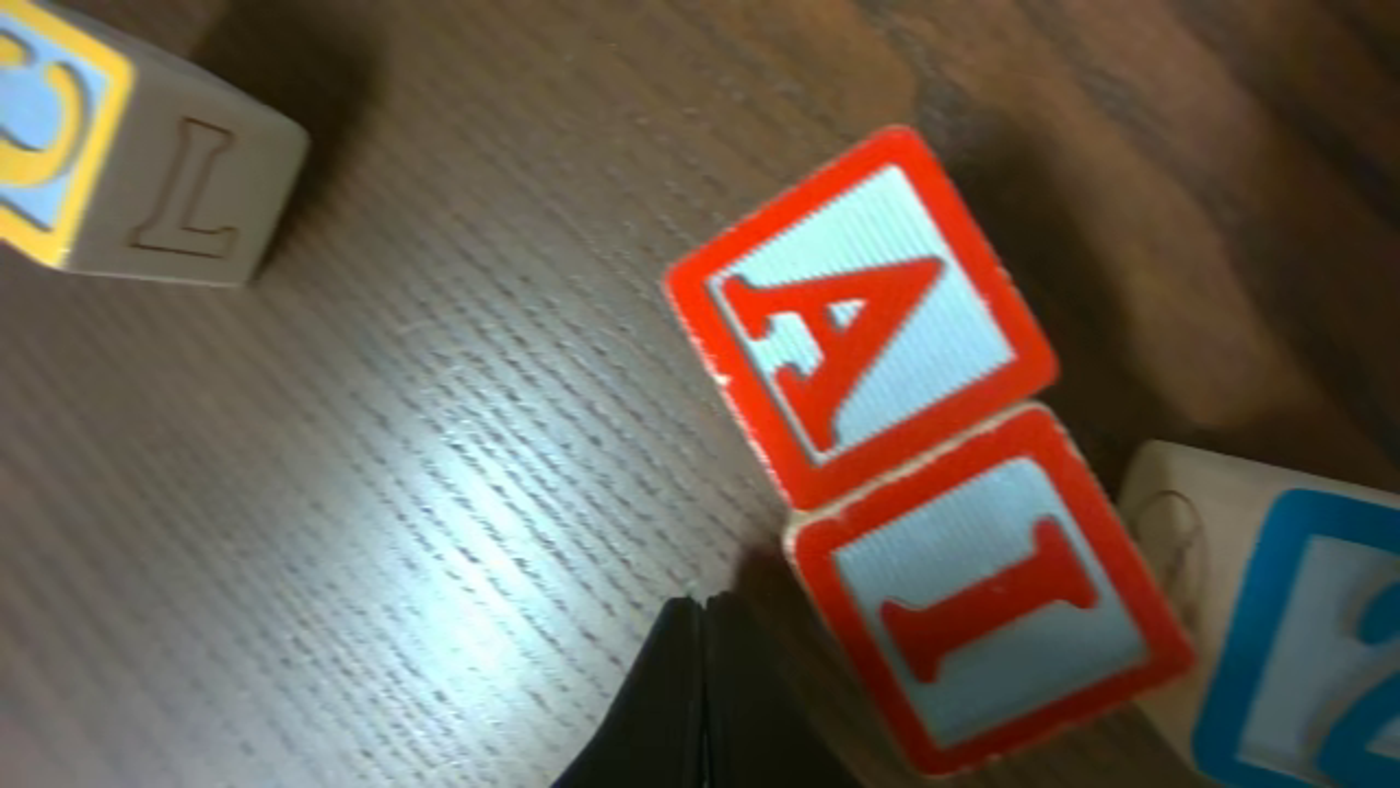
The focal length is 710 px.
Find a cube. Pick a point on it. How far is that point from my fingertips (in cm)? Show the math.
Where the fingertips would meet: at (692, 651), depth: about 9.5 cm
Cube: at (147, 156), depth: about 9.3 cm
Ahead = object depth - fingertip depth = 9.3 - 9.5 = -0.2 cm
Right of the fingertips: about -7.2 cm
Down from the fingertips: about -6.6 cm
Distance = sqrt(ahead^2 + right^2 + down^2) = sqrt((-0.2)^2 + (-7.2)^2 + (-6.6)^2) = 9.8 cm
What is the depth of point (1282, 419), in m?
0.09
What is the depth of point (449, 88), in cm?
11.1
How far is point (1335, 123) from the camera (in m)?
0.09
